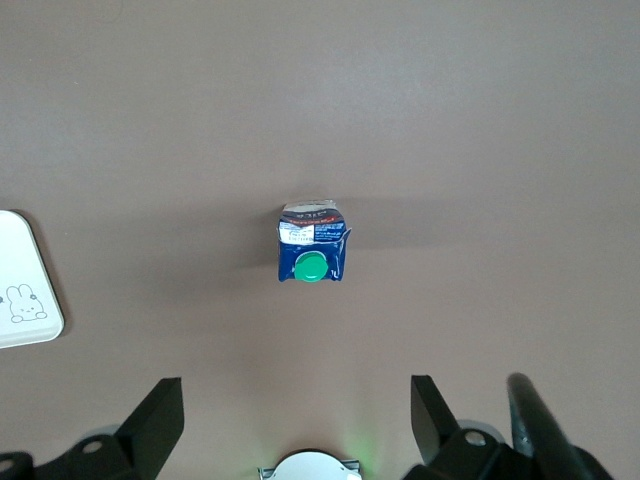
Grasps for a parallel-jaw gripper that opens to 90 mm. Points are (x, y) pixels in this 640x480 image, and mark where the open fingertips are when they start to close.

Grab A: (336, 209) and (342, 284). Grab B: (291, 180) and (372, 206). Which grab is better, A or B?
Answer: A

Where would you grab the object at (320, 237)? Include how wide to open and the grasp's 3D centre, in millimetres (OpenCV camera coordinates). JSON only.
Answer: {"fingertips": [[270, 248], [354, 248]], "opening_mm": 90, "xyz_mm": [-11, 8, 420]}

